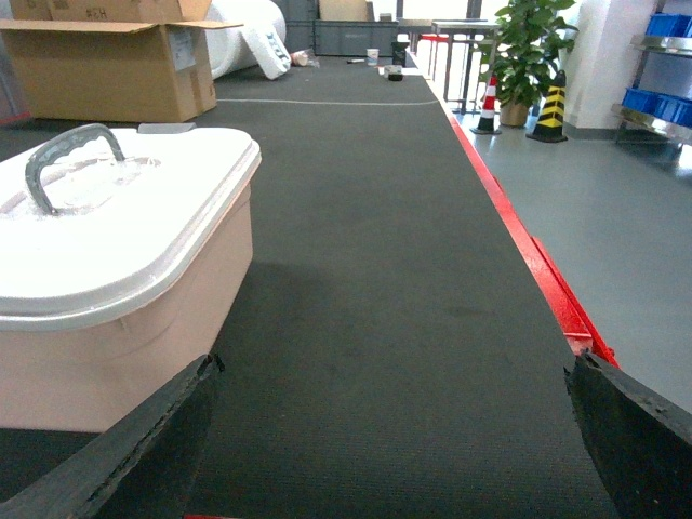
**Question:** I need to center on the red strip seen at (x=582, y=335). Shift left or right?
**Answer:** right

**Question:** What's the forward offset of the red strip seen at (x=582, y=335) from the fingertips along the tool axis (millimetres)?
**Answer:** 279

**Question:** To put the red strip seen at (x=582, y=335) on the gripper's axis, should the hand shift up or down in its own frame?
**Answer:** down

